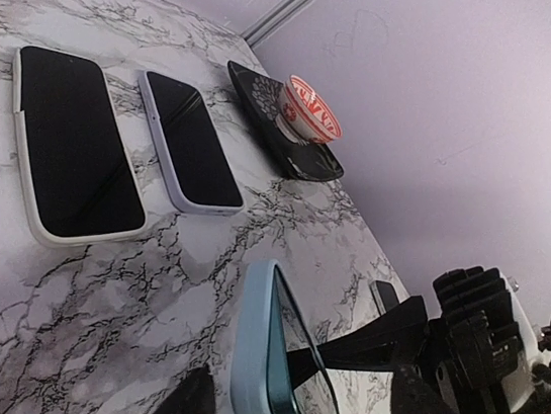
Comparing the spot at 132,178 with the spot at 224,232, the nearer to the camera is the spot at 132,178.
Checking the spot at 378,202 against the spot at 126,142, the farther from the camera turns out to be the spot at 378,202.
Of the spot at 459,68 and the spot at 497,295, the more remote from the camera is the spot at 459,68.
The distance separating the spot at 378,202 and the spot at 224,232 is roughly 447 mm.
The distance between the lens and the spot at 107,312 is 159 mm.
